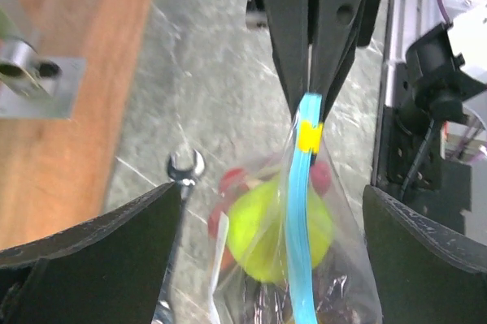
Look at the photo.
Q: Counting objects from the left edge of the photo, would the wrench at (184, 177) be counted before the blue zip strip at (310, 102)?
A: yes
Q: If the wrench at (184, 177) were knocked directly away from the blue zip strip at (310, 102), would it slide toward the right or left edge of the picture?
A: left
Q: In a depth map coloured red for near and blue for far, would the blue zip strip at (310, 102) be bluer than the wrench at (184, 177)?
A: no
